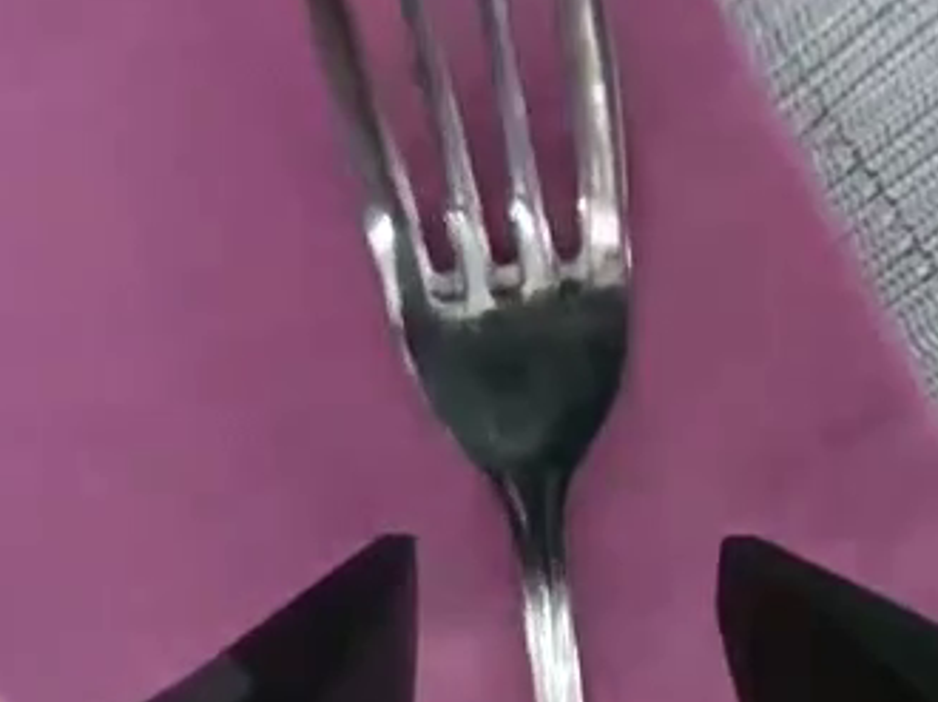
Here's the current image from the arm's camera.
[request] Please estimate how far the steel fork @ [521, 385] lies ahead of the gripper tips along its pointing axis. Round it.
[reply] 1 centimetre forward.
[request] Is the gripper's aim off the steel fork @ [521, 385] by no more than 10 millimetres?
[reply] no
